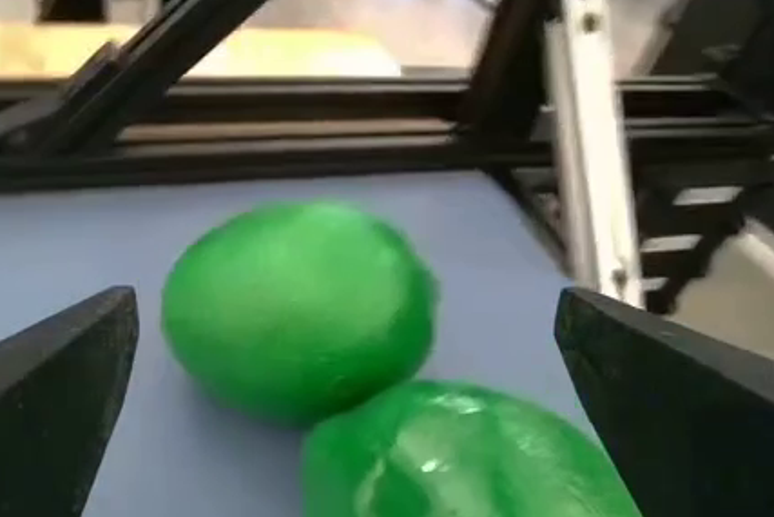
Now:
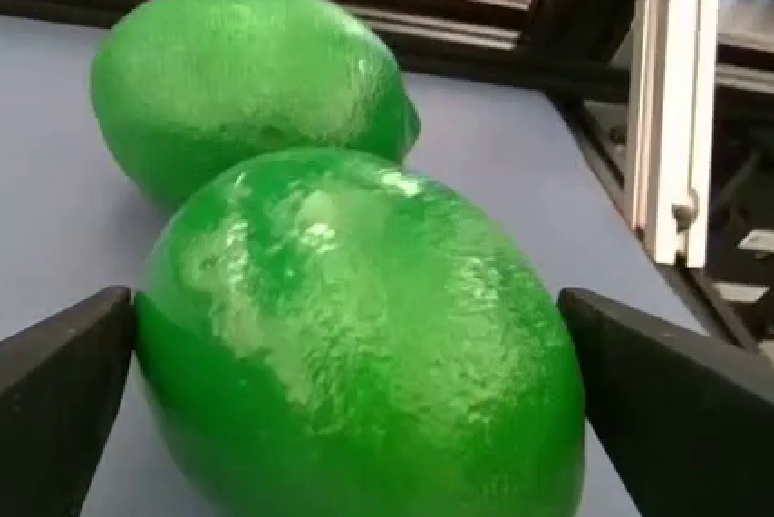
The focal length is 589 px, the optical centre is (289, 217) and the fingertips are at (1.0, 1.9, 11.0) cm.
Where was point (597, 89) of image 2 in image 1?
[522, 160]
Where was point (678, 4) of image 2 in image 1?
[588, 110]
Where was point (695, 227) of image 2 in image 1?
[629, 283]
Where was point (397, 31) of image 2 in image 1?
[357, 143]
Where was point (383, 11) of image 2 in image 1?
[336, 119]
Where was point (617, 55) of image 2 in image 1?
[533, 129]
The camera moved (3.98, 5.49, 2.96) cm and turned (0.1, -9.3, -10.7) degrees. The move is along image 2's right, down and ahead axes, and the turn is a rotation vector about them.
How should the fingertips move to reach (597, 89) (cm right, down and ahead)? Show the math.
Same point in image 1: (522, 160)
Lens distortion: small
With the camera's turn undone = (522, 160) rotated by (-0.1, 9.3, 10.7) degrees = (648, 214)
Shift in y = 214 - 89 = 125 px
Pixels from centre = 214 - 217 = -3 px
Depth = (focal length * move down - pixels from centre * move ahead) / shift = (589 * 5.49 - (-3) * 2.96) / 125 = (3233.61 - (-8.88)) / 125 = 3242.49 / 125 = 25.9 cm
Right of the camera ~ 13.7 cm
Down from the camera ~ -5.7 cm
From the fingertips = (right, down, depth) - fingertips = (13.7, -5.7, 25.9) - (1.0, 1.9, 11.0) = (12.7, -7.6, 14.9) cm
Between the fingers? no
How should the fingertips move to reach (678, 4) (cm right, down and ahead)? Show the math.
Same point in image 1: (588, 110)
Lens distortion: small
With the camera's turn undone = (588, 110) rotated by (-0.1, 9.3, 10.7) degrees = (737, 173)
Shift in y = 173 - 4 = 169 px
Pixels from centre = 173 - 217 = -44 px
Depth = (focal length * move down - pixels from centre * move ahead) / shift = (589 * 5.49 - (-44) * 2.96) / 169 = (3233.61 - (-130.24)) / 169 = 3363.85 / 169 = 19.9 cm
Right of the camera ~ 13.3 cm
Down from the camera ~ -7.3 cm
From the fingertips = (right, down, depth) - fingertips = (13.3, -7.3, 19.9) - (1.0, 1.9, 11.0) = (12.3, -9.2, 8.9) cm
Between the fingers? no
